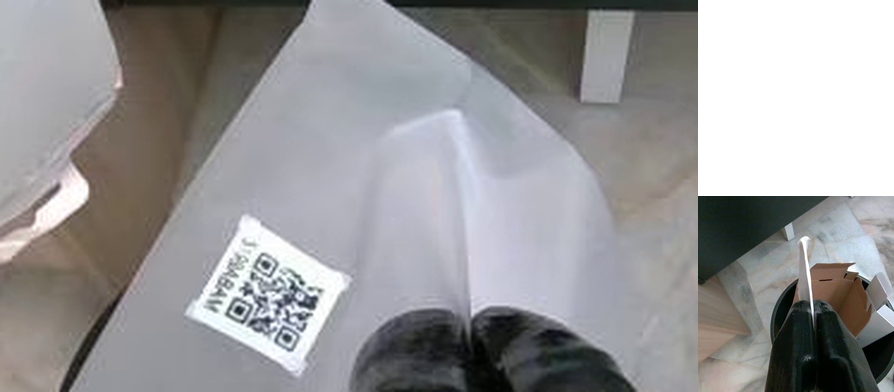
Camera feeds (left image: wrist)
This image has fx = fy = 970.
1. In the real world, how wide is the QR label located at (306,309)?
0.016 meters
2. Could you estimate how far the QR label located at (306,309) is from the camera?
0.128 meters
